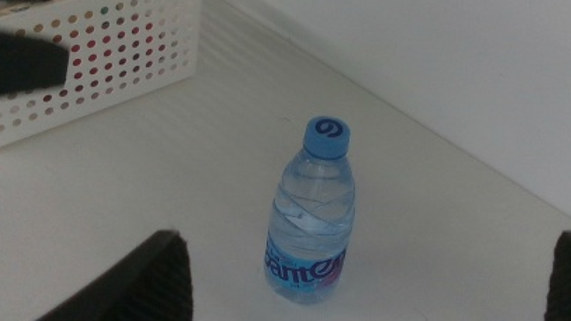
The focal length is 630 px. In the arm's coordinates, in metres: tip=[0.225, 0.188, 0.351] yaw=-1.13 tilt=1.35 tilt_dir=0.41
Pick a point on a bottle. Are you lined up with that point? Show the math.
Bottle: at (310, 222)
Spot straight below the gripper: below the picture
Gap right in the picture: about 0.003 m
Gap up in the picture: about 0.248 m
Picture right, in the arm's axes = (cos(yaw), sin(yaw)) = (cos(-1.13), sin(-1.13)) = (0.427, -0.904)
Picture up, in the arm's axes = (-sin(yaw), cos(yaw)) = (0.904, 0.427)
Move = gap right * picture right + gap up * picture up = 0.003 * (0.427, -0.904) + 0.248 * (0.904, 0.427) = (0.225, 0.103) m
New position = tip + move = (0.225, 0.188) + (0.225, 0.103) = (0.450, 0.291) m
Length of the move = sqrt(0.225^2 + 0.103^2) = 0.247 m
Lined up (within 0.02 m)? 0.247 >= 0.02, so no
